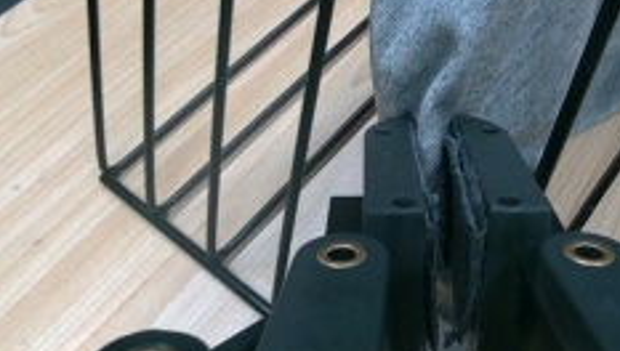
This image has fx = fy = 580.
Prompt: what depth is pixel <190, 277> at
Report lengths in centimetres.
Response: roughly 21.1 cm

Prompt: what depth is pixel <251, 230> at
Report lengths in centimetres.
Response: roughly 21.5 cm

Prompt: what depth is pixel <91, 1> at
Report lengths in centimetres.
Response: roughly 19.7 cm

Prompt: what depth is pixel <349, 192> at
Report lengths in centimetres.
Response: roughly 21.6 cm

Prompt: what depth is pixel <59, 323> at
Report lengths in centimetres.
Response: roughly 21.0 cm

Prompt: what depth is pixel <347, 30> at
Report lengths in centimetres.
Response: roughly 26.7 cm

